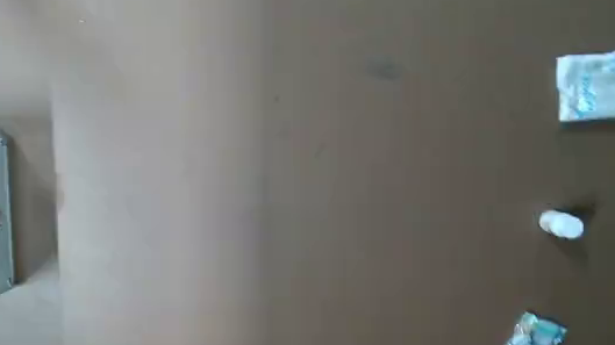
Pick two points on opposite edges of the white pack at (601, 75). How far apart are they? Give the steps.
Actual size ≈ 8.8 cm
Edges: (600, 53), (604, 117)
Size in the image = sqrt((604 - 600)^2 + (117 - 53)^2) = 64 px
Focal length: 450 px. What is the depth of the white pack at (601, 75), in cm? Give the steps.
Depth = focal length * actual size / size in the image = 450 * 8.8 / 64 = 61.9 cm
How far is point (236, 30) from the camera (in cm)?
63.6
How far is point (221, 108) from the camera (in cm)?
65.5
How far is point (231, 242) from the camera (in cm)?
69.0
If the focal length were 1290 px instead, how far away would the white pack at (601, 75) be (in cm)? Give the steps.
Depth = focal length * actual size / size in the image = 1290 * 8.8 / 64 = 177.4 cm
